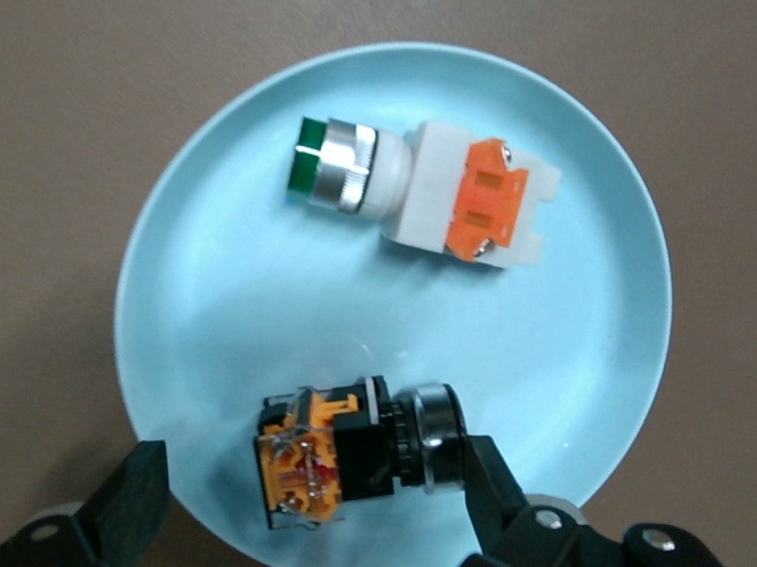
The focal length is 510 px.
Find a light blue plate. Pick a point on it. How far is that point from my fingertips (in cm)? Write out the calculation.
Where the fingertips would meet: at (321, 449), depth ≈ 16.4 cm
Light blue plate: at (256, 296), depth ≈ 17.3 cm
Ahead = object depth - fingertip depth = 17.3 - 16.4 = 0.9 cm
Right of the fingertips ≈ -2.2 cm
Down from the fingertips ≈ -4.9 cm
Total distance = √(ahead² + right² + down²) = √(0.9² + (-2.2)² + (-4.9)²) = 5.4 cm
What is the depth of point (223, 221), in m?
0.166
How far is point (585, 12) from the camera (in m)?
0.173
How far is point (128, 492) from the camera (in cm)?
12.4
